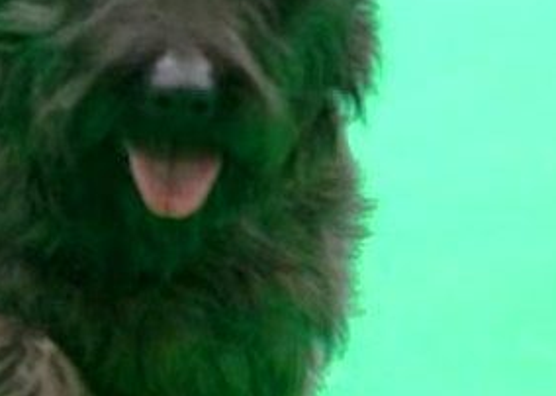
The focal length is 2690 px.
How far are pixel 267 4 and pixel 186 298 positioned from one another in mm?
395

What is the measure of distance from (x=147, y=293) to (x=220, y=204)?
0.17 m

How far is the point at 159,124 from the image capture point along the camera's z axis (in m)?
2.91

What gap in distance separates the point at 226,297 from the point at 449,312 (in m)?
1.74

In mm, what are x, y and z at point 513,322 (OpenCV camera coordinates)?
(426, 224, 4895)

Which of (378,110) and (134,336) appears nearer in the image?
(134,336)

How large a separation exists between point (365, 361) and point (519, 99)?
238 cm

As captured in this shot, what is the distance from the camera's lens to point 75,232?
10.4ft

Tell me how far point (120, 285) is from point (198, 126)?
359 mm

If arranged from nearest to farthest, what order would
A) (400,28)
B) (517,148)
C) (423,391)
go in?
(423,391) → (517,148) → (400,28)

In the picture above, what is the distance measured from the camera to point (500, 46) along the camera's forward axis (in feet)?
24.7

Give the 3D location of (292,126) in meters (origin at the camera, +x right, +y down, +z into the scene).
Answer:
(0.02, -0.08, 3.08)

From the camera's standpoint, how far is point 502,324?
16.0 feet

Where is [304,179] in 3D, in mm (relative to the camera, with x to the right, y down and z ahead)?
(32, -22, 3251)

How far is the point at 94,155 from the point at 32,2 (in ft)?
0.63

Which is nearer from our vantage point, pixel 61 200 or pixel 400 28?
pixel 61 200

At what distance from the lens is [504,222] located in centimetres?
567

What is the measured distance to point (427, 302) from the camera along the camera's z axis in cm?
502

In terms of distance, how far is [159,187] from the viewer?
9.80ft

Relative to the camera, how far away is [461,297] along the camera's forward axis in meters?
5.06

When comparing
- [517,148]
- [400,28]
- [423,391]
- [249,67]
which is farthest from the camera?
[400,28]

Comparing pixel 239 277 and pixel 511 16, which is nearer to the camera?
pixel 239 277

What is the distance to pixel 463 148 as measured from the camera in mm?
6312
